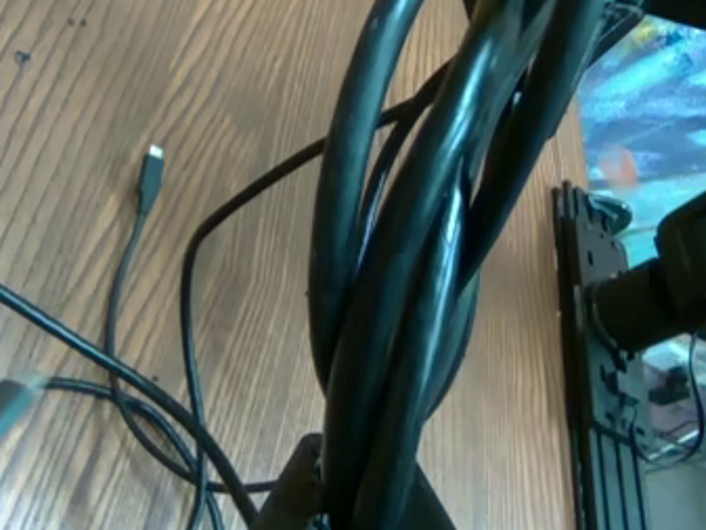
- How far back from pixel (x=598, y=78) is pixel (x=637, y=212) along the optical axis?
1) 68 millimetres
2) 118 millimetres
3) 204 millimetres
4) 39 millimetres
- 3
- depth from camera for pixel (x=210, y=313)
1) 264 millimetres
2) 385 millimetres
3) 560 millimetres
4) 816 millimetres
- 2
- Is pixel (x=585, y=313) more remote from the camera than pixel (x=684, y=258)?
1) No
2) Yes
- 2
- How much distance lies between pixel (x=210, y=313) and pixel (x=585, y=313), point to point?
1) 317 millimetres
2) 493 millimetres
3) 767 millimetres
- 1
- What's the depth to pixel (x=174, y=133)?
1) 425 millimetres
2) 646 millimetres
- 1
